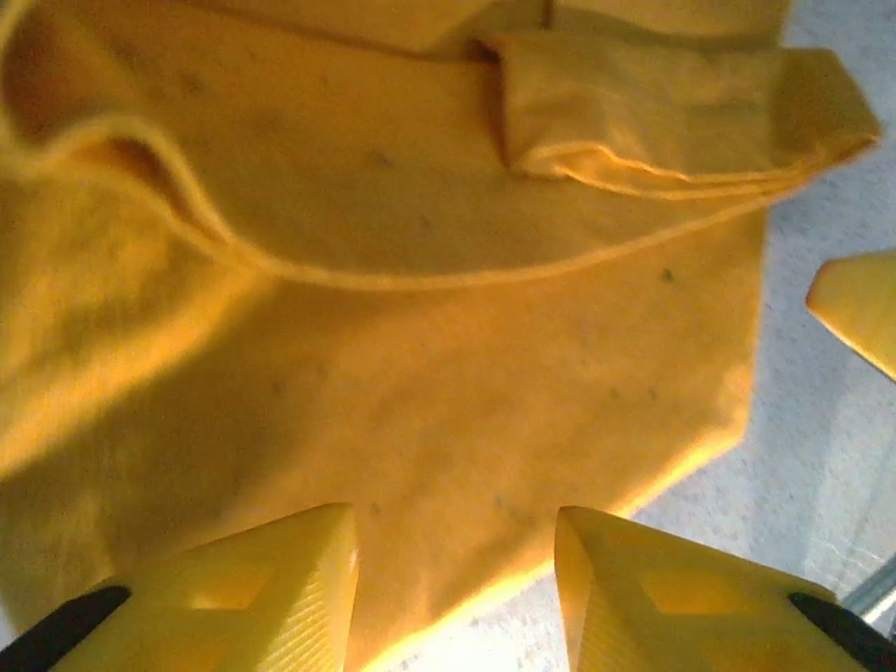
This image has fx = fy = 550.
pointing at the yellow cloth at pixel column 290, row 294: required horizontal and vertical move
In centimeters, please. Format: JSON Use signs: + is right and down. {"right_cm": -3, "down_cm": -3}
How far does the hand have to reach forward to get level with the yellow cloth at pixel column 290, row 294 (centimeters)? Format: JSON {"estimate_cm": 3}
